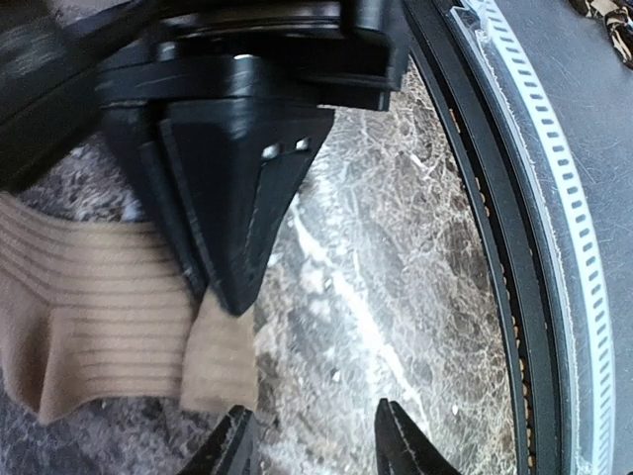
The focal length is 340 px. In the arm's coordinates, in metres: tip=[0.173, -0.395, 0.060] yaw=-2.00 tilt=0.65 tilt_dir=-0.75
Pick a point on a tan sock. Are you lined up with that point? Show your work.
Tan sock: pixel (97, 312)
Where the gripper would land, going straight down: (290, 385)
Offset right in the picture ≈ -0.084 m
Offset up in the picture ≈ 0.030 m
Picture right, in the arm's axes = (cos(yaw), sin(yaw)) = (cos(-2.00), sin(-2.00)) = (-0.416, -0.909)
Picture up, in the arm's axes = (-sin(yaw), cos(yaw)) = (0.909, -0.416)
Move = offset right * picture right + offset up * picture up = -0.084 * (-0.416, -0.909) + 0.030 * (0.909, -0.416) = (0.062, 0.064) m
Goal = tip + move = (0.173, -0.395) + (0.062, 0.064) = (0.235, -0.331) m
Distance to move = sqrt(0.062^2 + 0.064^2) = 0.089 m
Lined up (within 0.02 m)? 0.089 >= 0.02, so no
